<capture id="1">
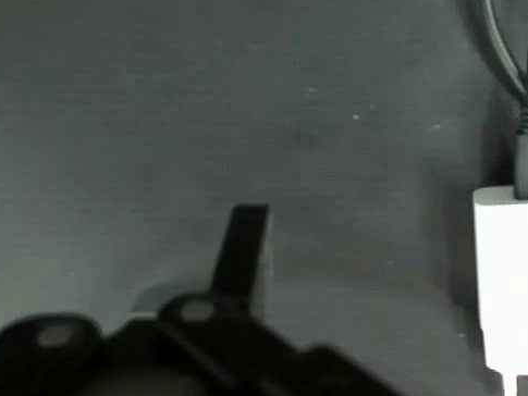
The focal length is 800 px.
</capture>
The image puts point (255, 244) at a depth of 0.138 metres.
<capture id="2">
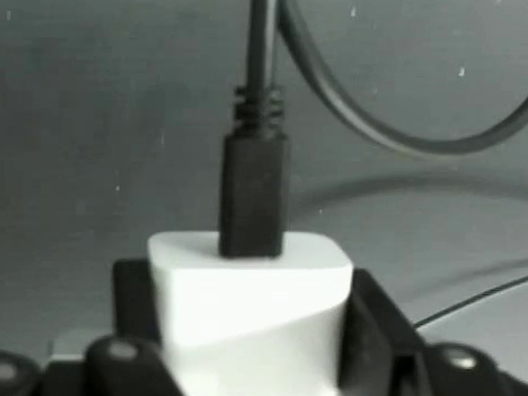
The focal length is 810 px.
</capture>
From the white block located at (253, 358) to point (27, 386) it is 0.054 metres.
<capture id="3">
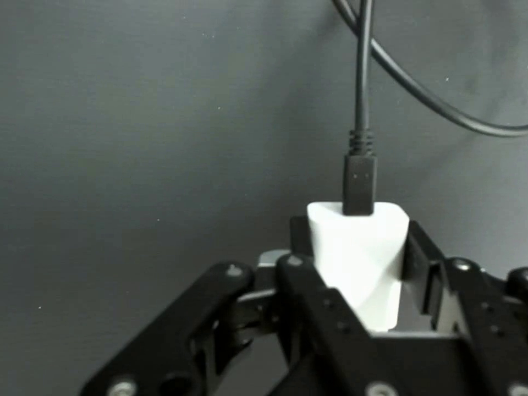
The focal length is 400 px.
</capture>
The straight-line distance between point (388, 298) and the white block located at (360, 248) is 0.024 metres.
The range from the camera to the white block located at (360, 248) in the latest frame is 0.152 metres.
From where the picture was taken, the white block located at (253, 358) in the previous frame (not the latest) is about 0.155 metres away.
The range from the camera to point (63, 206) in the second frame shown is 0.354 metres.
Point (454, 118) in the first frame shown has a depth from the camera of 0.278 metres.
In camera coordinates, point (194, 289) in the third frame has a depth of 0.110 metres.
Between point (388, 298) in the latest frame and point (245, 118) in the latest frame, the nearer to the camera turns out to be point (388, 298) in the latest frame.
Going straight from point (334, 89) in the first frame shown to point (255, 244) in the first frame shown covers 0.156 metres.
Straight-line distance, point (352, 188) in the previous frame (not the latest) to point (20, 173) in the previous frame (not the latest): 0.150 metres.
